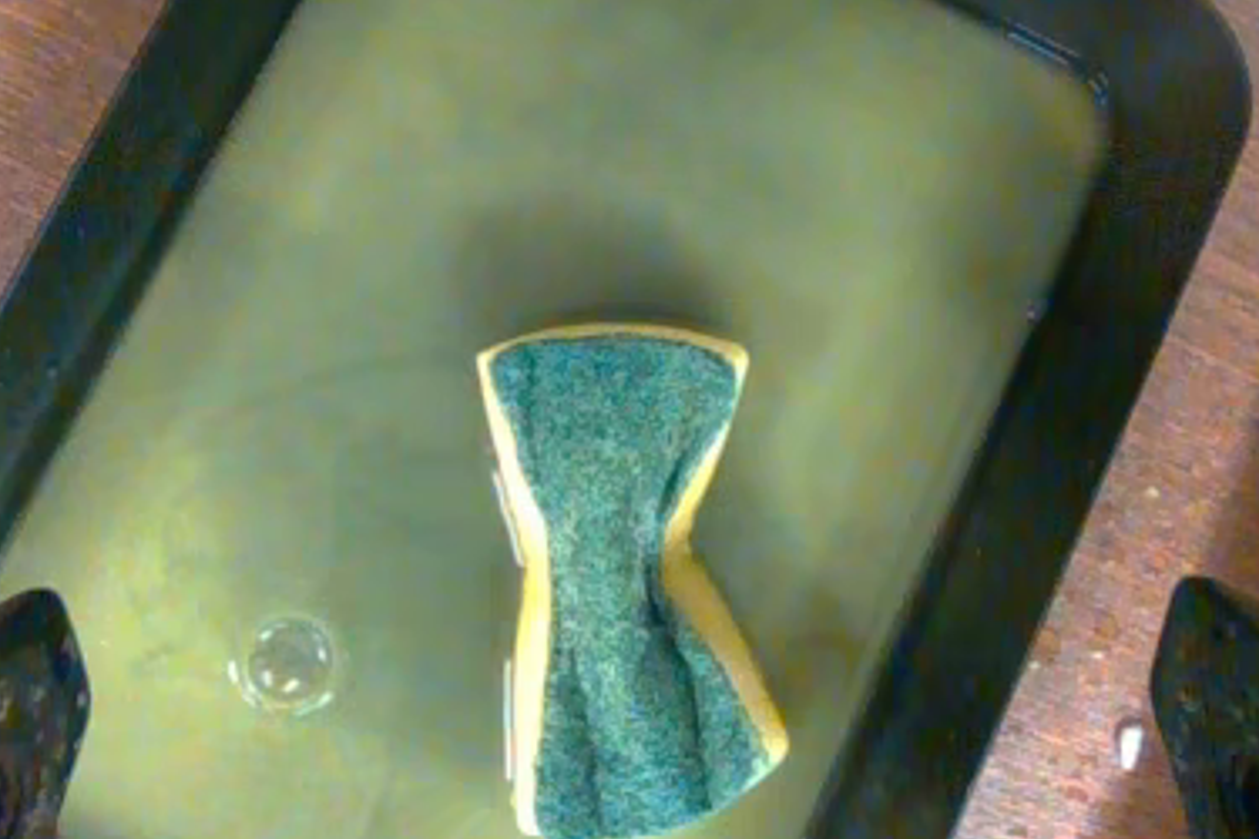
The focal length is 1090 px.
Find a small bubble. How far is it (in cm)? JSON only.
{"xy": [280, 656], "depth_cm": 21.9}
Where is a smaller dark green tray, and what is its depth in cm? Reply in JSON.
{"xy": [189, 55], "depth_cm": 20.2}
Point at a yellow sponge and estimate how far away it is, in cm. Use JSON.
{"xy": [626, 578], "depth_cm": 20.0}
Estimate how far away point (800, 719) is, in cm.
22.7
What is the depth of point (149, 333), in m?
0.223
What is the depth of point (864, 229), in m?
0.238
